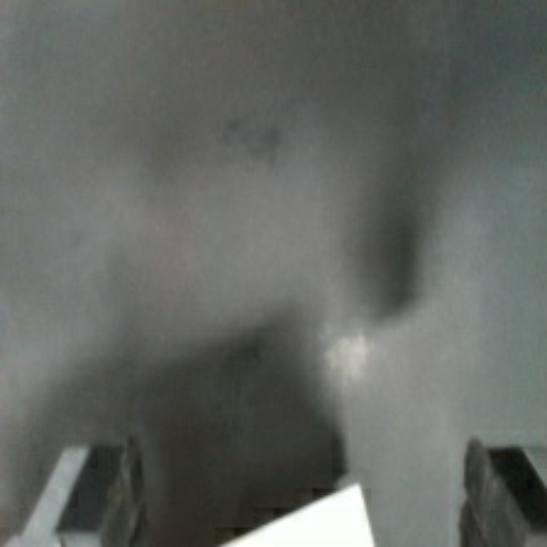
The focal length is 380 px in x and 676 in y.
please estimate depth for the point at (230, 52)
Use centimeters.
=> 8.0 centimeters
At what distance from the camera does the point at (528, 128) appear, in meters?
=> 0.093 meters
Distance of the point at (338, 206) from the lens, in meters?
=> 0.091 meters
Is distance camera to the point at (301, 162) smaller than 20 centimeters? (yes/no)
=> yes
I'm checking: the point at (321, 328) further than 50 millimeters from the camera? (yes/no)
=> yes
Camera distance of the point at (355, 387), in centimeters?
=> 10.5 centimeters
